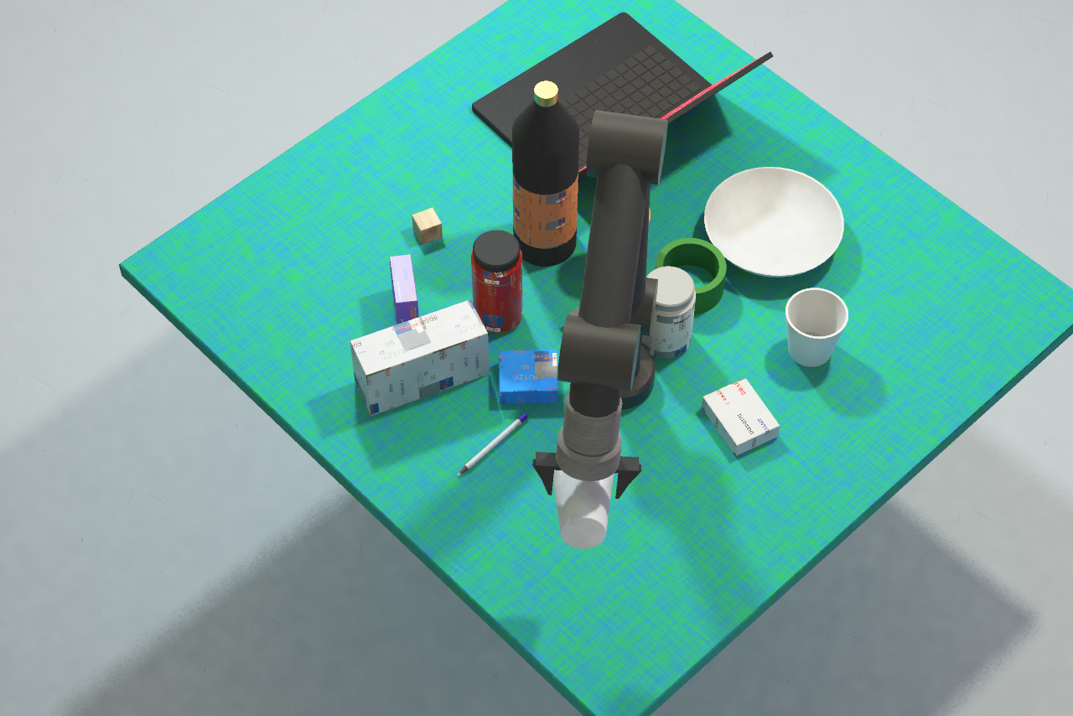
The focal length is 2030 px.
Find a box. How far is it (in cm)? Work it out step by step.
Position in the image: (403, 288)
Edges: (399, 256), (408, 320)
Apparent size = √((408 - 399)² + (320 - 256)²) = 65 px
Real size ≈ 8.8 cm
Depth = focal length · real size / apparent size = 2030 · 8.8 / 65 = 274.8 cm
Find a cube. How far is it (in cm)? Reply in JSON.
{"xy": [427, 225], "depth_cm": 281.2}
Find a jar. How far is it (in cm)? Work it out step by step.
Position in the image: (497, 281)
Edges: (472, 281), (521, 281)
Apparent size = 521 - 472 = 49 px
Real size ≈ 6.5 cm
Depth = focal length · real size / apparent size = 2030 · 6.5 / 49 = 269.3 cm
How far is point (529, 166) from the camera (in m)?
2.646
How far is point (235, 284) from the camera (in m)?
2.793
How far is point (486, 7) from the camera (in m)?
3.994
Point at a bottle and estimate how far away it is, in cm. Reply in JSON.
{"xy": [545, 179], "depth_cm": 265.8}
